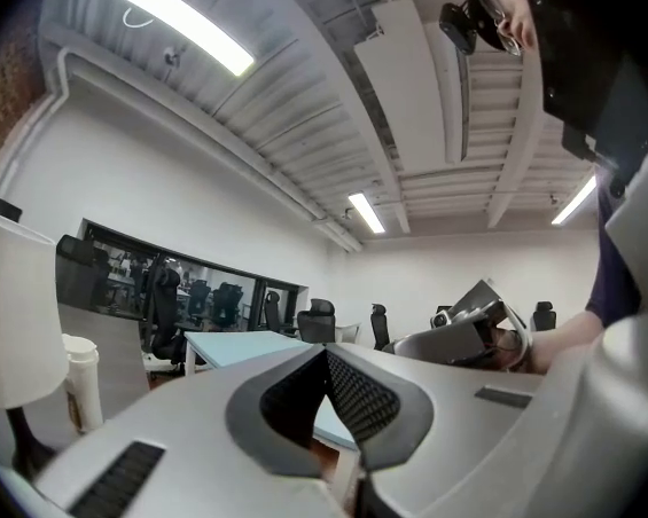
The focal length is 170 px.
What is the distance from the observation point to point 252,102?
1.373 m

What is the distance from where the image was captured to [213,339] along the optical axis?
3.088ft

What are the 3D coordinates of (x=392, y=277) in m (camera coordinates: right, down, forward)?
(1.400, 0.387, 3.382)

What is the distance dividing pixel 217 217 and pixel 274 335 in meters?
1.644

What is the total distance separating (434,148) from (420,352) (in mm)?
2026

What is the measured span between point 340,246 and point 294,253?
1.350 metres

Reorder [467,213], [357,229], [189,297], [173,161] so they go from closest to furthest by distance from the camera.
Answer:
1. [173,161]
2. [189,297]
3. [467,213]
4. [357,229]

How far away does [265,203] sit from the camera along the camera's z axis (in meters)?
2.641

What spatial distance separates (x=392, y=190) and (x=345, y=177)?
74.3 cm

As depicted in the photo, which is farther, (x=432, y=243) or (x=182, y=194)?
(x=432, y=243)

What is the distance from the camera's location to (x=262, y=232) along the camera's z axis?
261.0 cm

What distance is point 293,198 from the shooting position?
2.399 metres

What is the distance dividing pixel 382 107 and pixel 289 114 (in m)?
1.010

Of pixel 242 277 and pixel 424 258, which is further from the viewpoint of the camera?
pixel 424 258

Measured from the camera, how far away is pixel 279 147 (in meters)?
2.020

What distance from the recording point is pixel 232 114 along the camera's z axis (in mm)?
1495

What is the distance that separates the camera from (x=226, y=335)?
3.617 feet

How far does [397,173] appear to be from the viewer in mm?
2255

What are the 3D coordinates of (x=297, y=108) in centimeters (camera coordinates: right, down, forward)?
(-27.3, -159.2, 146.2)

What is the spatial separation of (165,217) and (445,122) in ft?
9.644

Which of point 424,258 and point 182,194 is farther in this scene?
point 424,258

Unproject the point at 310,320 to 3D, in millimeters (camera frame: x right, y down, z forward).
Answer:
(-126, 571, 1550)

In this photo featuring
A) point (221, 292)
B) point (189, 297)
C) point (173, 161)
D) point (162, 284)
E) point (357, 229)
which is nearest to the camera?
point (162, 284)
